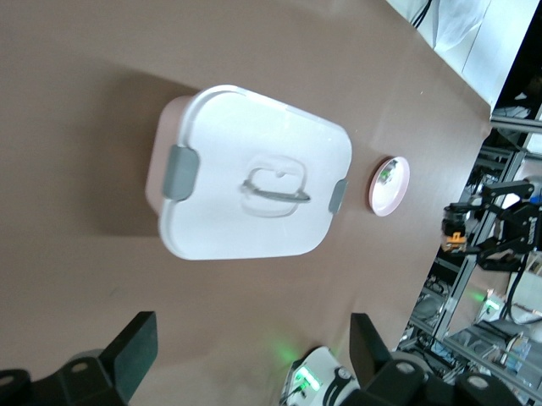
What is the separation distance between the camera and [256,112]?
1.414 feet

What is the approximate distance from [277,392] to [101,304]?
0.661 metres

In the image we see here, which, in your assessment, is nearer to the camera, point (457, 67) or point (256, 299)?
point (256, 299)

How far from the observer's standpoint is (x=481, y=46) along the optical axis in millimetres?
1082

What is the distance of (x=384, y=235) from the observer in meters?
1.080

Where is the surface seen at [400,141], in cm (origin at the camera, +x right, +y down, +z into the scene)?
(37.1, -19.0, 95.5)

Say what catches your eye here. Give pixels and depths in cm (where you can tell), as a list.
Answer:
- switch (456, 240)
- box (229, 152): 42.7 cm

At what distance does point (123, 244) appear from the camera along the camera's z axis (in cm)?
53.8

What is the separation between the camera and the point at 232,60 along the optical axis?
0.550 metres

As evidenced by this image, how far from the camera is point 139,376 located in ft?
0.439

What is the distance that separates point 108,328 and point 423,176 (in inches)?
40.04

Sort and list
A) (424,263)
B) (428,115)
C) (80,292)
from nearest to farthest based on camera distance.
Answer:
1. (80,292)
2. (428,115)
3. (424,263)

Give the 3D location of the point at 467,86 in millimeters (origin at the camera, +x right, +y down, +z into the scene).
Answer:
(663, -410, 1111)

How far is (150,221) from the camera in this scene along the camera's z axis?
55.4cm

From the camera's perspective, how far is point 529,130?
120.3 centimetres

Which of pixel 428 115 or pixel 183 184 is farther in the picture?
pixel 428 115

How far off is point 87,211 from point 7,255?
0.368 feet

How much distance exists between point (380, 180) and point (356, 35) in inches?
15.43
